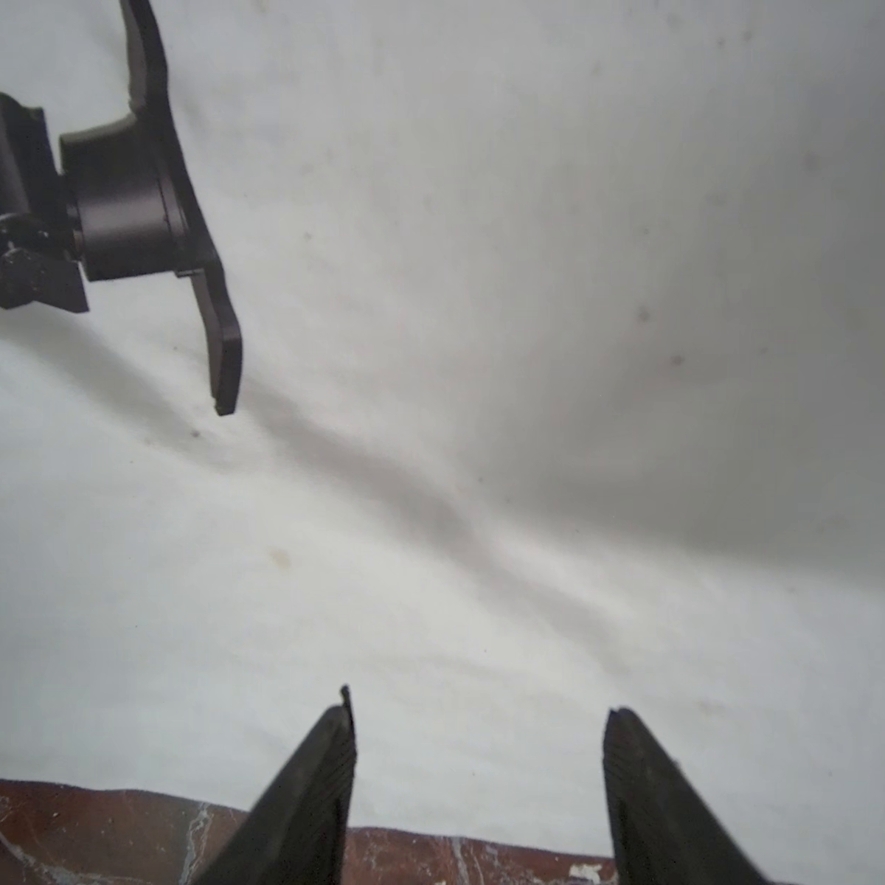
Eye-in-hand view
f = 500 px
Query: Estimate the distance from the fingertips to the white cloth at column 661, row 271. Roughly is fine.
Result: 10 cm.
